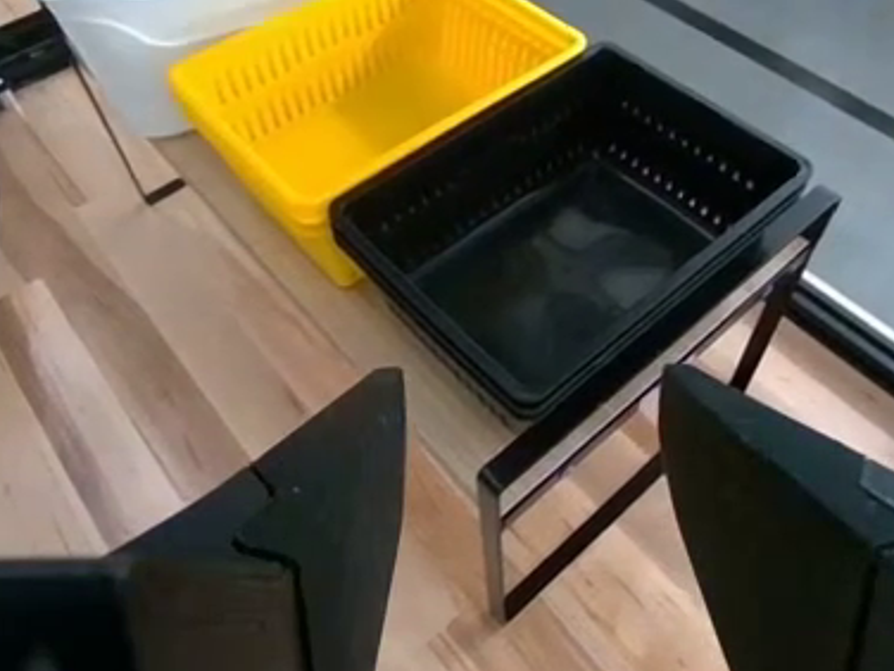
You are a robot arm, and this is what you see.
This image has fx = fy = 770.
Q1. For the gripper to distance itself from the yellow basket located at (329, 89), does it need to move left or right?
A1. right

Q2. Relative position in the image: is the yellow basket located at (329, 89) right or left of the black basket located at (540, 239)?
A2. left

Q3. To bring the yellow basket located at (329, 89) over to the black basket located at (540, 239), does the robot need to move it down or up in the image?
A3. down

